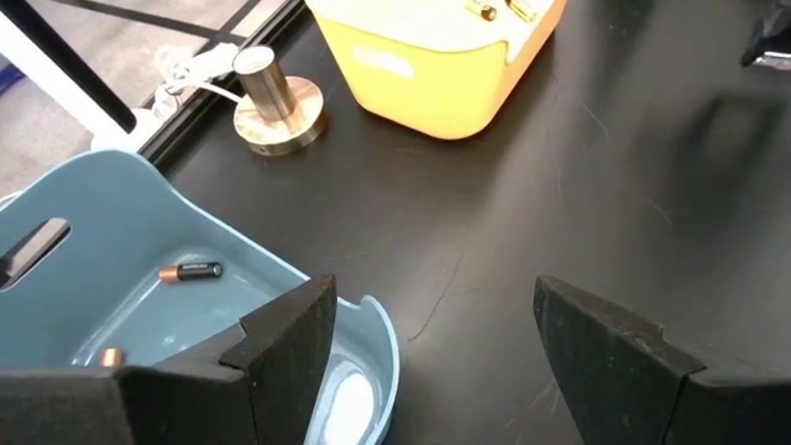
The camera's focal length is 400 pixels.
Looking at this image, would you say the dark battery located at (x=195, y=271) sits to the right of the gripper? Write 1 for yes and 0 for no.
0

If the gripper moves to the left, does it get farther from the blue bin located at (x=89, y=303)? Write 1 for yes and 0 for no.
0

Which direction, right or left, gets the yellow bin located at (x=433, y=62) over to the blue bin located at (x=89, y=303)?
left

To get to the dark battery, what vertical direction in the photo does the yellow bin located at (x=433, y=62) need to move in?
down

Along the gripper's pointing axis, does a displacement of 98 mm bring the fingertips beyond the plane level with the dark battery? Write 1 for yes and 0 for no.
0

